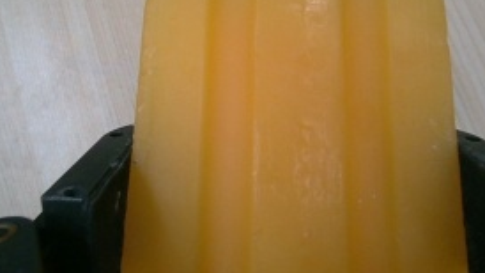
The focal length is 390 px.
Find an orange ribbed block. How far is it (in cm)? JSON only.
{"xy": [291, 153], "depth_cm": 7.7}
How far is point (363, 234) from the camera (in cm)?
7.6
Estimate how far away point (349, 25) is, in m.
0.085
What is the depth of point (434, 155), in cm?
7.9
